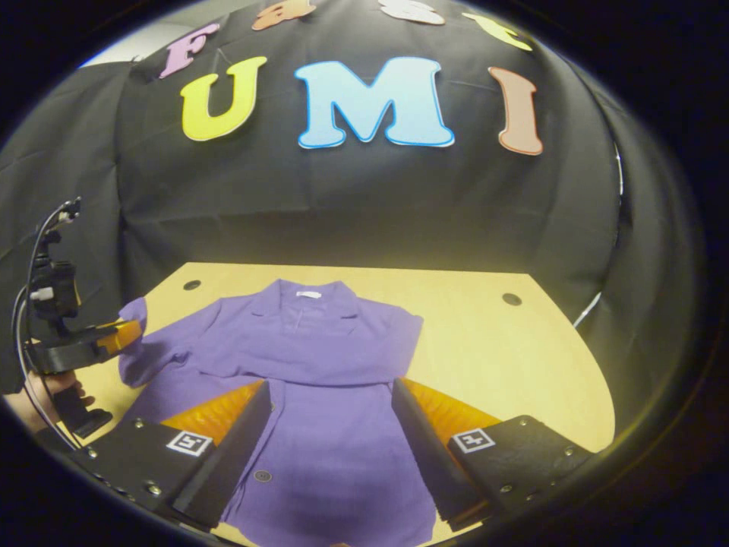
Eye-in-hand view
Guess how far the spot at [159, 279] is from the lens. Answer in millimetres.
About 754 mm
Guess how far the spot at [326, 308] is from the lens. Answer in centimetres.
About 48.7 cm
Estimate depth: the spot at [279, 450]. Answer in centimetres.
About 20.6 cm
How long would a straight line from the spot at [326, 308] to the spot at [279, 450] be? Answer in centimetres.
About 32.4 cm
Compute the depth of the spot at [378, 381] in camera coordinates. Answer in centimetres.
About 32.1 cm
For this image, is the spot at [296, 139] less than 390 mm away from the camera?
No
